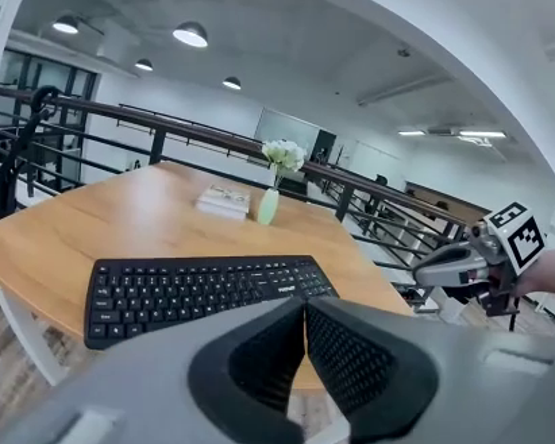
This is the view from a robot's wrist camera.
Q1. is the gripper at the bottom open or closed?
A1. closed, fingertips together

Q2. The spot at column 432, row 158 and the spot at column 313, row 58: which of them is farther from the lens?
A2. The spot at column 432, row 158.

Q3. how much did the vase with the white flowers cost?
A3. Can't tell the vase's price from a photo.

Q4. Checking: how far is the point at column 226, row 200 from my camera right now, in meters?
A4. 0.73 m.

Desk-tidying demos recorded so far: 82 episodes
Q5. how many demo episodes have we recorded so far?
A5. 82 episodes have been recorded so far.

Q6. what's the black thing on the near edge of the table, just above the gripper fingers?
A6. a computer keyboard

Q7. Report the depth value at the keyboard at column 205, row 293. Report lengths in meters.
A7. 0.33 m.

